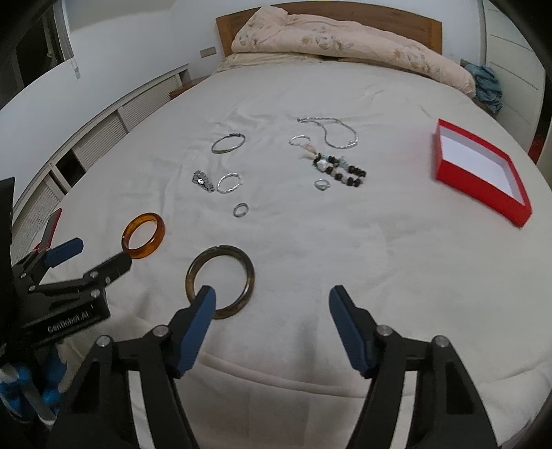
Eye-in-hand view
Could you work out the distance between the white bed sheet seen at (x=310, y=259) and the spot at (x=183, y=233)?
(A) 15.8 centimetres
(B) 28.9 centimetres
Answer: A
Estimate, in the real 3D scene, the distance from the spot at (x=130, y=203) to the spot at (x=244, y=168).
(A) 21.8 centimetres
(B) 44.8 centimetres
(C) 10.6 centimetres
(D) 92.1 centimetres
Answer: A
Estimate depth: the white bed sheet seen at (x=310, y=259).
(A) 12.1 centimetres
(B) 20.4 centimetres
(C) 7.1 centimetres
Answer: B
Using depth, how far is the spot at (x=165, y=102) from the spot at (x=173, y=198)?
(A) 277.1 centimetres
(B) 173.3 centimetres
(C) 108.4 centimetres
Answer: B
From this vantage point, how far off is the spot at (x=173, y=198)?
(A) 29.9 centimetres
(B) 49.1 centimetres
Answer: A
Taking depth into account, what's the distance between the spot at (x=268, y=327) and the spot at (x=372, y=138)?
(A) 263.7 centimetres
(B) 134.4 centimetres
(C) 68.5 centimetres
(D) 34.9 centimetres
Answer: D
How far does the camera sit from the spot at (x=183, y=233)?
(A) 173.7 centimetres
(B) 91.0 centimetres
(C) 47.7 centimetres
(D) 25.0 centimetres
Answer: D
Which one is deeper in the image, the spot at (x=130, y=203) or the spot at (x=268, y=327)?
(A) the spot at (x=130, y=203)
(B) the spot at (x=268, y=327)
Answer: A
